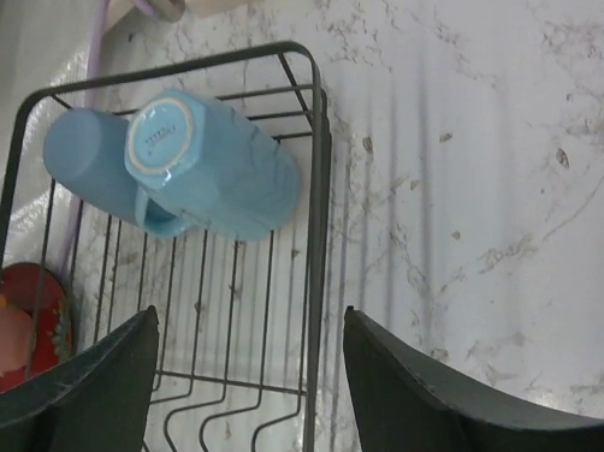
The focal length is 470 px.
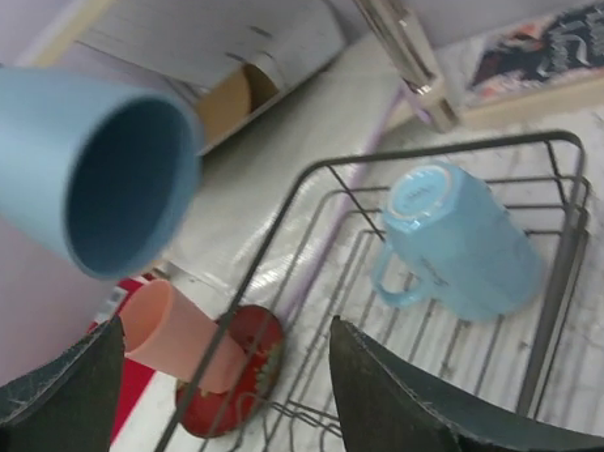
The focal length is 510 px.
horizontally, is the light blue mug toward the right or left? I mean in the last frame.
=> Right
